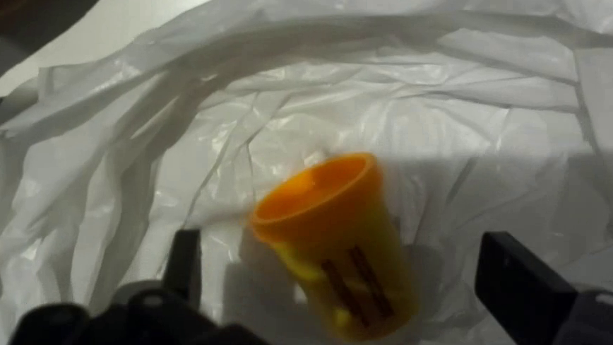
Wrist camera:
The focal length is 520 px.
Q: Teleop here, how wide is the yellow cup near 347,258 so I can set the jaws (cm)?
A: 4.0
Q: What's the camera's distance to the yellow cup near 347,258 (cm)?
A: 17.1
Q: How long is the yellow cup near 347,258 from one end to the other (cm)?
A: 6.6
